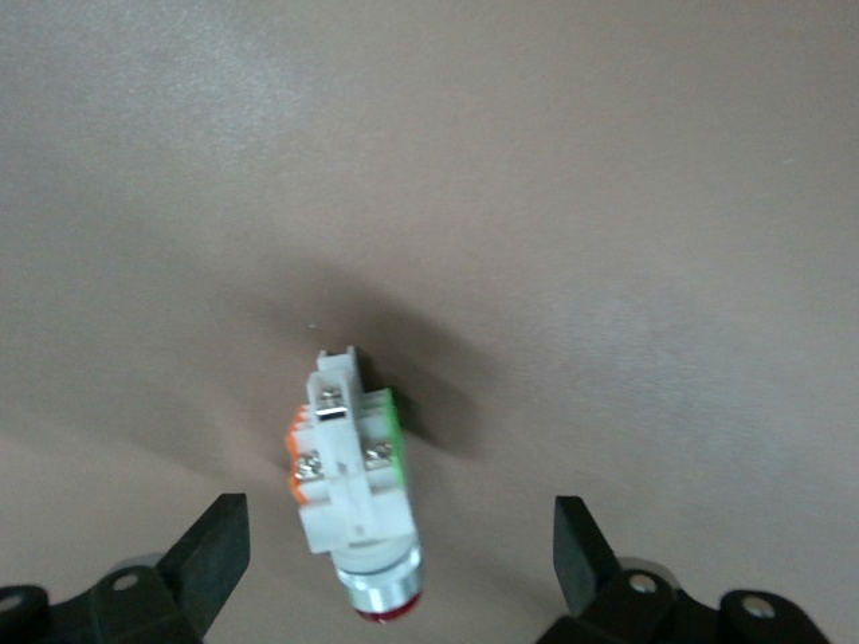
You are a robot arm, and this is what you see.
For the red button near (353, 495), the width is 3.1 centimeters.
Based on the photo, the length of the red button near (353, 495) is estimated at 8.4 centimeters.
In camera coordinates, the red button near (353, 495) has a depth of 14.3 centimeters.
